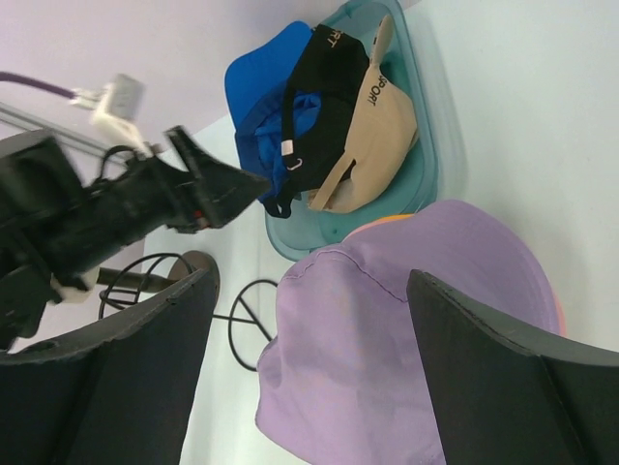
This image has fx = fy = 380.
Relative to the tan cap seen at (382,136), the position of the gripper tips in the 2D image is lower.
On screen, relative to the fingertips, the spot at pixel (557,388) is lower.
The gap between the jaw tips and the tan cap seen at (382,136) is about 13 in.
